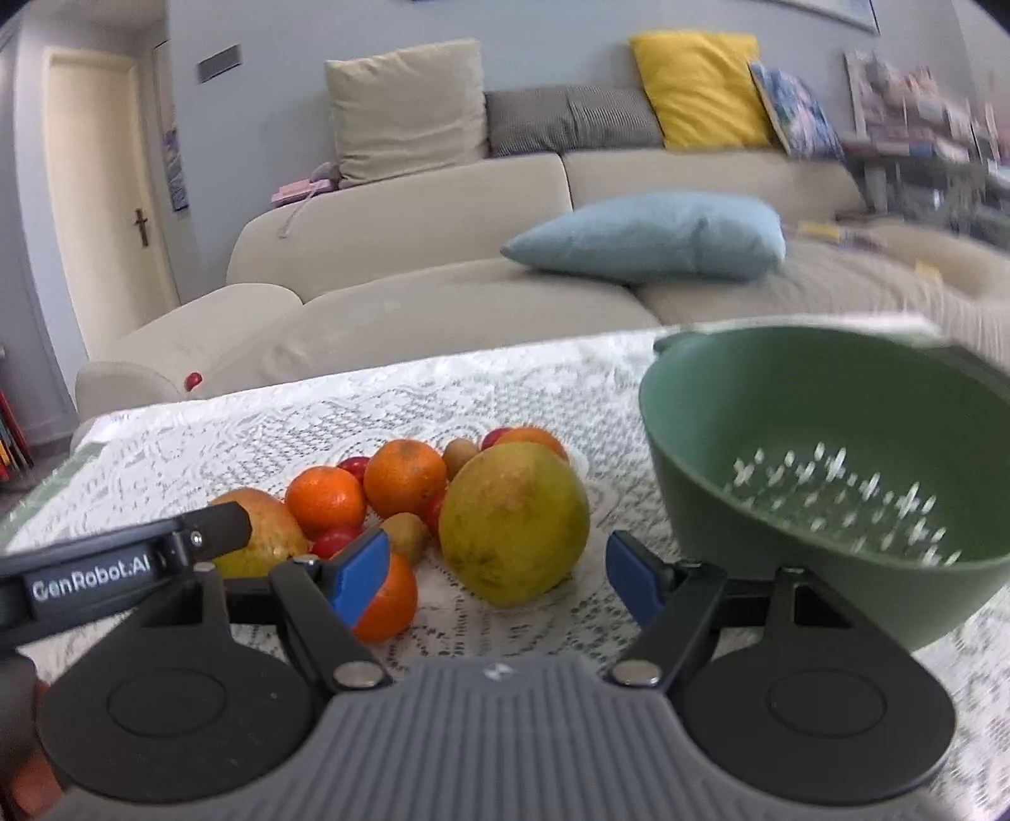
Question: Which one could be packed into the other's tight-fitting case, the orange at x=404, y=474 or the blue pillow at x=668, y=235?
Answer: The orange

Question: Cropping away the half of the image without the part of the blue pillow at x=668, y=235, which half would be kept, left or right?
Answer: Right

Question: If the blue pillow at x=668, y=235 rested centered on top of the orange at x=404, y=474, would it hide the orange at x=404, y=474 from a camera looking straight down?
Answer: Yes

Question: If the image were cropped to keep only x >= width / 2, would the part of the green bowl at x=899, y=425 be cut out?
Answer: No

